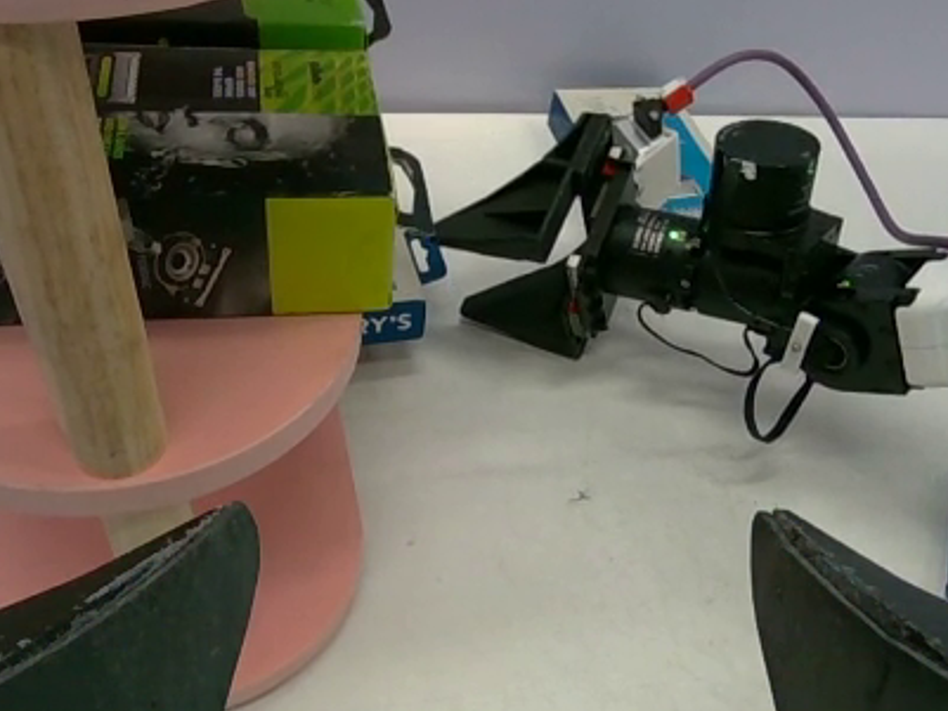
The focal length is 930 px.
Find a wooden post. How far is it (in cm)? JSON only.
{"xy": [15, 88], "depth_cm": 18.9}
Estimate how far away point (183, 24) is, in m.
0.37
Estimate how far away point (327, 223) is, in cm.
31.6
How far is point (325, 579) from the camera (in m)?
0.46
